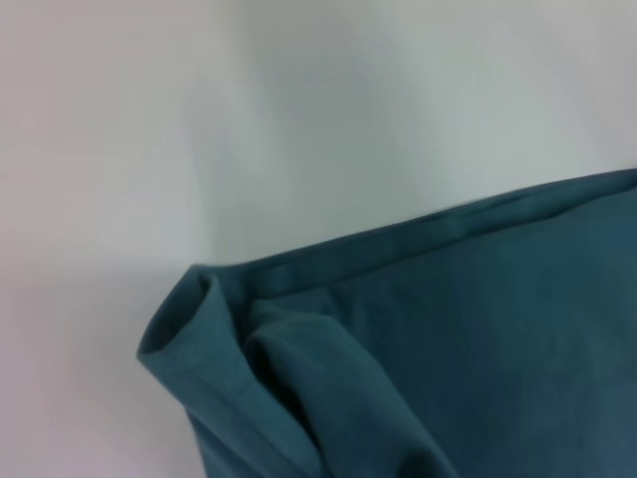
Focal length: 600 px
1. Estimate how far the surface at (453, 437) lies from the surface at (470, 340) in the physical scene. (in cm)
5.5
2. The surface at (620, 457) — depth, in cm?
37.0
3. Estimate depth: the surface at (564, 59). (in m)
0.464
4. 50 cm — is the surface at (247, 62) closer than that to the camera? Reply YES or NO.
YES
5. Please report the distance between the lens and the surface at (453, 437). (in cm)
33.0
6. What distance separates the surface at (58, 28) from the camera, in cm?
31.5
